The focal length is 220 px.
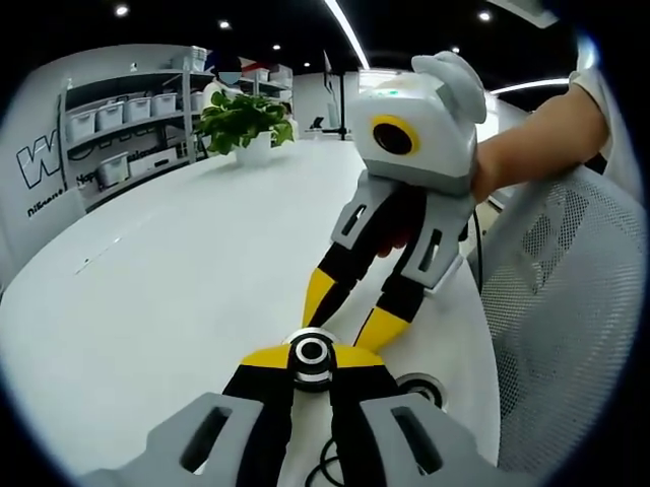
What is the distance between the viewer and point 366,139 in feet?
0.366

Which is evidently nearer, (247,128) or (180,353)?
(180,353)

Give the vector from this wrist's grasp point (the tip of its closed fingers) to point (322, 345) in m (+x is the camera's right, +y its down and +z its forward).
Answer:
(-0.002, 0.005, 0.012)

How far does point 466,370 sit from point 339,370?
0.376 feet

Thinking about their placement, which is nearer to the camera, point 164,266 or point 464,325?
point 464,325

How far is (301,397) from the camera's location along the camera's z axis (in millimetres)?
110

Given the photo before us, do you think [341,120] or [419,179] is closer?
[419,179]

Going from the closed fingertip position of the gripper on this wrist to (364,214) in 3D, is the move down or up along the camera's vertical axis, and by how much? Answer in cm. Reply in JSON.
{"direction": "up", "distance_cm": 8.1}

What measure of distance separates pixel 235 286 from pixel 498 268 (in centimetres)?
29.4

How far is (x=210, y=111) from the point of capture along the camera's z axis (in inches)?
22.83

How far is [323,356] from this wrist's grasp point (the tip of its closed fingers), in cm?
0.9

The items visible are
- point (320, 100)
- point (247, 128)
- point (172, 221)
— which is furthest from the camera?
point (320, 100)

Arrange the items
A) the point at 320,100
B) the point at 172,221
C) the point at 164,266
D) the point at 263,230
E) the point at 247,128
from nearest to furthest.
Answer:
the point at 164,266 < the point at 263,230 < the point at 172,221 < the point at 247,128 < the point at 320,100

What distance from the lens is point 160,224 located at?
0.326m

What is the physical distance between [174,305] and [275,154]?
94.7 cm

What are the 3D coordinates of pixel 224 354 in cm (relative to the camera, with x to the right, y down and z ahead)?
(-7.1, 8.0, 13.3)

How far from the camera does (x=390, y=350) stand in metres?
0.139

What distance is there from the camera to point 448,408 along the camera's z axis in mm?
91

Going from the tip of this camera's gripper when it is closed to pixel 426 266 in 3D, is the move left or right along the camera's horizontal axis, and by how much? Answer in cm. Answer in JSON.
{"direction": "right", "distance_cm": 5.9}

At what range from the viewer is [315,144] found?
134.4cm

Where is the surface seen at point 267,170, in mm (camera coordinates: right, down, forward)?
(-167, -239, 632)

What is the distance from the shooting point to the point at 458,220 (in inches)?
4.19

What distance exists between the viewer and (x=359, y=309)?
17.4cm

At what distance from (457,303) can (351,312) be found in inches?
4.20

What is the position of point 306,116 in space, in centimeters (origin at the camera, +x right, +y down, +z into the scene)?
(-36.0, -326.1, 464.0)

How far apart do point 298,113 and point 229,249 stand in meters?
5.562

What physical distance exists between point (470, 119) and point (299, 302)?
0.186 metres
